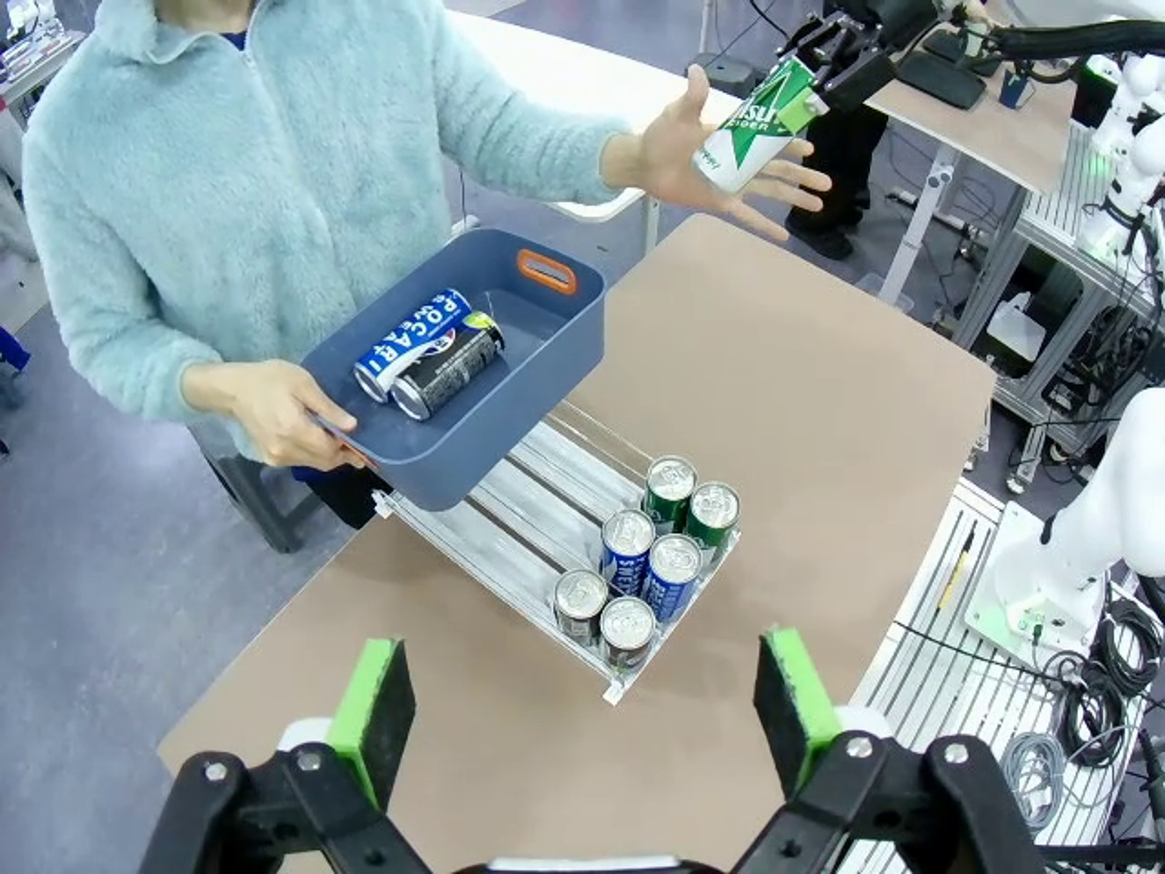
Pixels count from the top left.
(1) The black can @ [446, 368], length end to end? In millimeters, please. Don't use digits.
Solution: one hundred twenty-eight millimetres
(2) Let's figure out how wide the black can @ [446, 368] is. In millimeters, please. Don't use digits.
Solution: forty-nine millimetres
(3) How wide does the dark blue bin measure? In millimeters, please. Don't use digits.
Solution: two hundred ninety millimetres
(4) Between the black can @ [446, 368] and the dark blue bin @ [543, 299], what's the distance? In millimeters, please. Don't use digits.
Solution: one hundred fifty-eight millimetres
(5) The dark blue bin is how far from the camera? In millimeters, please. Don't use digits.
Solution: seven hundred thirty-one millimetres
